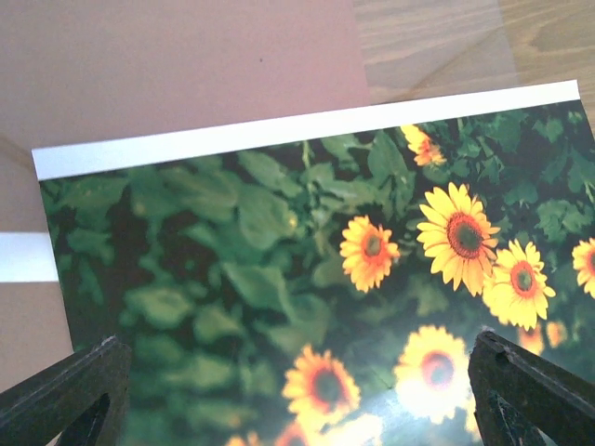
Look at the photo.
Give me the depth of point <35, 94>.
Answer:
It's about 19.5 centimetres away.
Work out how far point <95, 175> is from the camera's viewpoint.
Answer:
Its depth is about 19.6 centimetres.
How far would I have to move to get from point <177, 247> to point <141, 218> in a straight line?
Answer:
roughly 2.5 centimetres
